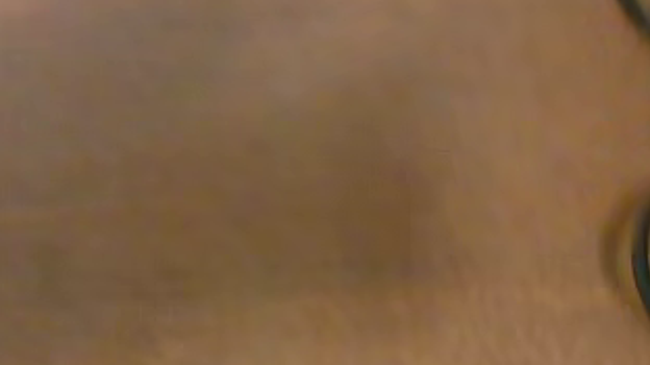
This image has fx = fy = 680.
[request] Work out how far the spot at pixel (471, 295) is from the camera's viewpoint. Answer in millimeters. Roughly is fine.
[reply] 240 mm
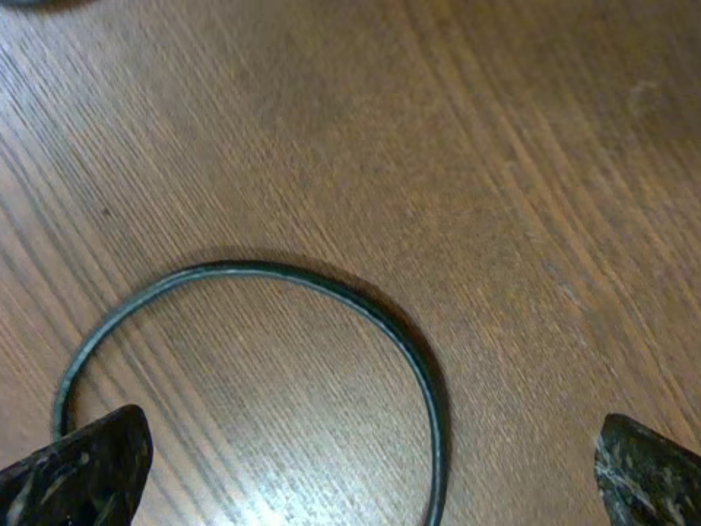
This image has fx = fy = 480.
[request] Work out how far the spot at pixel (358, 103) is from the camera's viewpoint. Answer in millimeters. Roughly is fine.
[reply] 160 mm
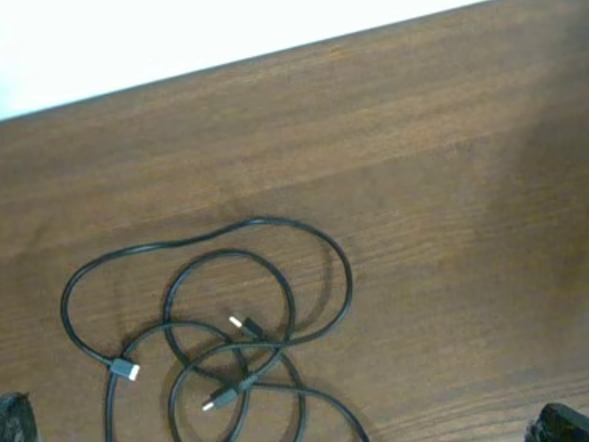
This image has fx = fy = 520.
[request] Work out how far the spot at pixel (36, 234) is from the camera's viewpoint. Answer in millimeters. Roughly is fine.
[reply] 513 mm
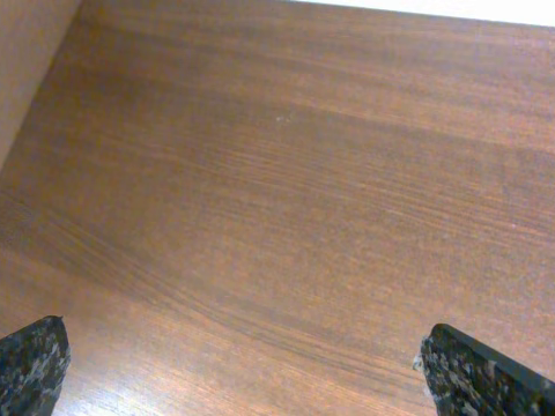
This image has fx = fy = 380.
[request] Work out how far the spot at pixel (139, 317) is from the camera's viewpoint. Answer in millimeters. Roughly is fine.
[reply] 418 mm
